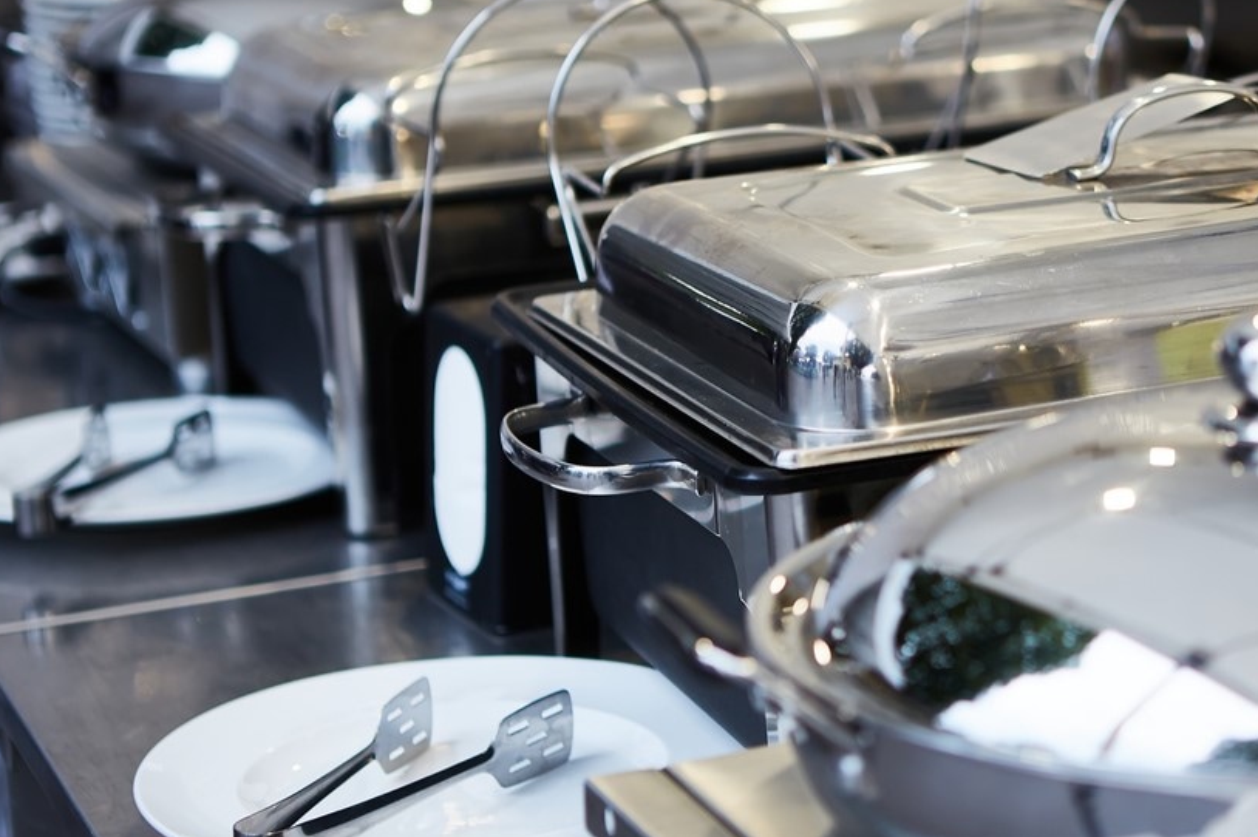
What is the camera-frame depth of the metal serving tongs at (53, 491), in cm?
288.2
